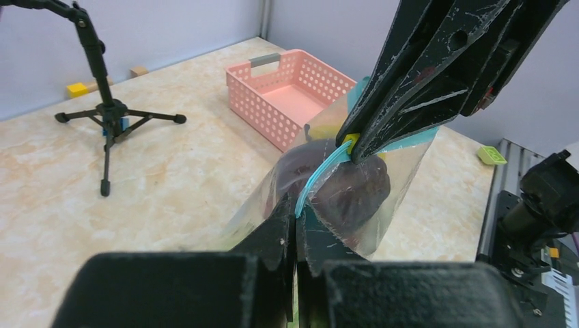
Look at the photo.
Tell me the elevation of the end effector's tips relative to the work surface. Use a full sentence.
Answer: To bring its tips level with the work surface, the hand must descend 23.5 centimetres.
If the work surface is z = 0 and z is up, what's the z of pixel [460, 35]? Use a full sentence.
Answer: Measured up from the work surface, pixel [460, 35] is at 31.4 centimetres.
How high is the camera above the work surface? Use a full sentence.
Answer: The lens's height over the work surface is 35.1 centimetres.
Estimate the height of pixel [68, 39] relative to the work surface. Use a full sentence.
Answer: Measured up from the work surface, pixel [68, 39] is at 8.3 centimetres.
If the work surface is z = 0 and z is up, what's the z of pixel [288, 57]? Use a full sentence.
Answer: Pixel [288, 57] is 7.4 centimetres above the work surface.
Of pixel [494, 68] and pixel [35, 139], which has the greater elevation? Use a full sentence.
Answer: The one that's higher is pixel [494, 68].
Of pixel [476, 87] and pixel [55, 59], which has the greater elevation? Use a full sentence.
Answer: Of pixel [476, 87] and pixel [55, 59], pixel [476, 87] is higher.
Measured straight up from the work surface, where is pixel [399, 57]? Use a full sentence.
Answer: Pixel [399, 57] is 29.4 centimetres above the work surface.
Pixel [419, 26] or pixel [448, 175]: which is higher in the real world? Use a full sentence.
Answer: Of pixel [419, 26] and pixel [448, 175], pixel [419, 26] is higher.
